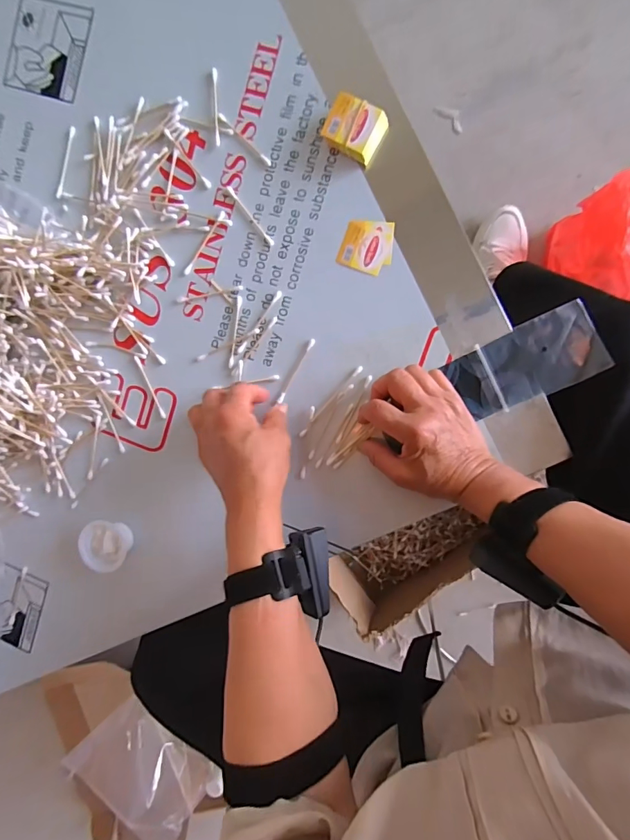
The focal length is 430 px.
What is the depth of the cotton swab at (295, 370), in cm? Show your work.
Opposite edges: (313, 338), (277, 405)
Physical size ≈ 7.5 cm
Size in pixels = sqrt((313 - 277)^2 + (405 - 338)^2) = 76 px
Distance from the camera = focal length * physical size / size in pixels = 430 * 7.5 / 76 = 42.4 cm
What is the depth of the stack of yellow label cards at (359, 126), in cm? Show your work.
Opposite edges: (327, 114), (381, 143)
Physical size ≈ 5.6 cm
Size in pixels = sqrt((381 - 327)^2 + (143 - 114)^2) = 61 px
Distance from the camera = focal length * physical size / size in pixels = 430 * 5.6 / 61 = 39.5 cm
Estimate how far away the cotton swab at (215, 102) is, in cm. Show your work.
Opposite edges: (213, 67), (217, 146)
Physical size ≈ 7.8 cm
Size in pixels = sqrt((217 - 213)^2 + (146 - 67)^2) = 79 px
Distance from the camera = focal length * physical size / size in pixels = 430 * 7.8 / 79 = 42.5 cm
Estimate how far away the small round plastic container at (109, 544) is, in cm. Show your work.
Opposite edges: (77, 543), (133, 543)
Physical size ≈ 6.1 cm
Size in pixels = 133 - 77 = 56 px
Distance from the camera = focal length * physical size / size in pixels = 430 * 6.1 / 56 = 46.8 cm
